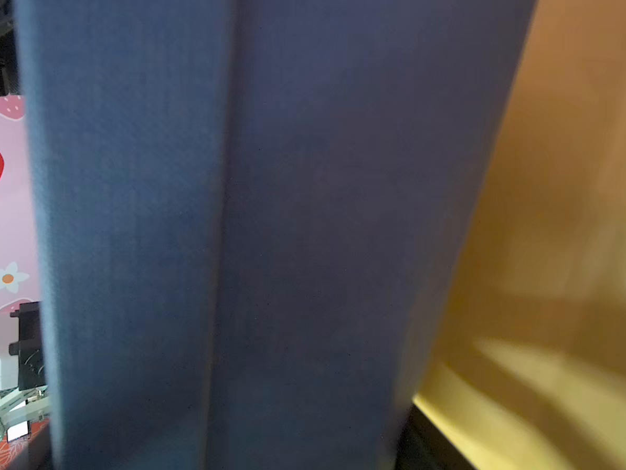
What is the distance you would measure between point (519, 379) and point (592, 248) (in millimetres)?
38

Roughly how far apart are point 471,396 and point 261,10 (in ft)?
0.380

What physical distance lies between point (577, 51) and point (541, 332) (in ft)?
0.201

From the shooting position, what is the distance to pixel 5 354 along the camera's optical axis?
296 mm

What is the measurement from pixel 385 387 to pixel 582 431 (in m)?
0.057

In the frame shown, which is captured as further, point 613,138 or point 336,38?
point 613,138

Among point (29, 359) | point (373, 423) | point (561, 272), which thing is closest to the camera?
point (373, 423)

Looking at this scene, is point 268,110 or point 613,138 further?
point 613,138

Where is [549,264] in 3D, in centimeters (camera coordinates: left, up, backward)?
(-5.5, -0.6, -9.9)

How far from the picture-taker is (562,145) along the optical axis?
0.092 metres

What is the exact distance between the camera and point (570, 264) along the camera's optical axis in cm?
9.6

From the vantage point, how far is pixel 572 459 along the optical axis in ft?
0.340

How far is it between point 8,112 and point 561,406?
2.343 ft

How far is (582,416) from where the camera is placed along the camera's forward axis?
10.0 cm

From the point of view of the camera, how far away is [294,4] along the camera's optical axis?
46 mm

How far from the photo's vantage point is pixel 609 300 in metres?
0.092

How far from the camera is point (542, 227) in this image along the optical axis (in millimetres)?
99

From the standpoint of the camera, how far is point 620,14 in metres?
0.081

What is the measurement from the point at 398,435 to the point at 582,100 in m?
0.077

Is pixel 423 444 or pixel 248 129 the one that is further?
pixel 423 444

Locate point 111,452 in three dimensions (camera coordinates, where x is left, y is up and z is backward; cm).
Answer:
(3.5, -3.6, -5.8)

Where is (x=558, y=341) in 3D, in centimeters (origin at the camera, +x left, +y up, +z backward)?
(-5.7, -2.3, -10.1)

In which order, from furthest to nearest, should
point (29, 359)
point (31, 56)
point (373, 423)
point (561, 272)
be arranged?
point (29, 359) > point (561, 272) > point (373, 423) > point (31, 56)
